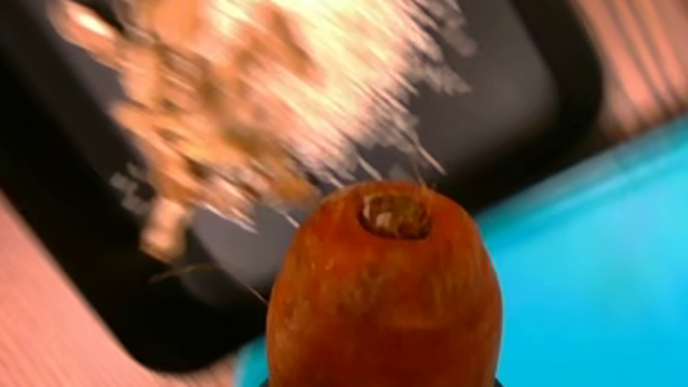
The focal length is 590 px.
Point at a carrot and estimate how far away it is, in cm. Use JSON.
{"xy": [384, 328], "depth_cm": 6.4}
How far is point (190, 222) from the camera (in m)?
0.23
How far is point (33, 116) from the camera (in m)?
0.22
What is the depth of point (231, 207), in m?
0.23
